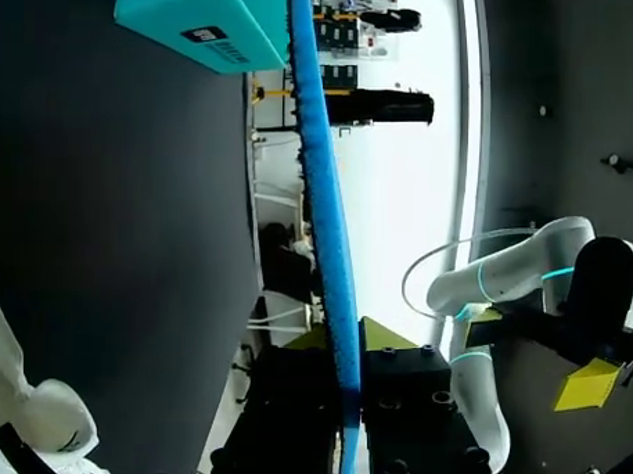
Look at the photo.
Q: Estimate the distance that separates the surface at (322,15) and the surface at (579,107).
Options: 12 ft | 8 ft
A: 8 ft
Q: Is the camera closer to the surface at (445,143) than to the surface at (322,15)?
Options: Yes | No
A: No
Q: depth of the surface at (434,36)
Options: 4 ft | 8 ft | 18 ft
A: 8 ft
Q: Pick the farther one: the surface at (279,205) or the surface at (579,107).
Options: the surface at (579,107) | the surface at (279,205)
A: the surface at (279,205)
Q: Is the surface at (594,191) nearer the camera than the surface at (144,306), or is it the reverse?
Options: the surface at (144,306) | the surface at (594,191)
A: the surface at (144,306)
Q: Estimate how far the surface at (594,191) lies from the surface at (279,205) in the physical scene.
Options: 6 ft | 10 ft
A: 10 ft
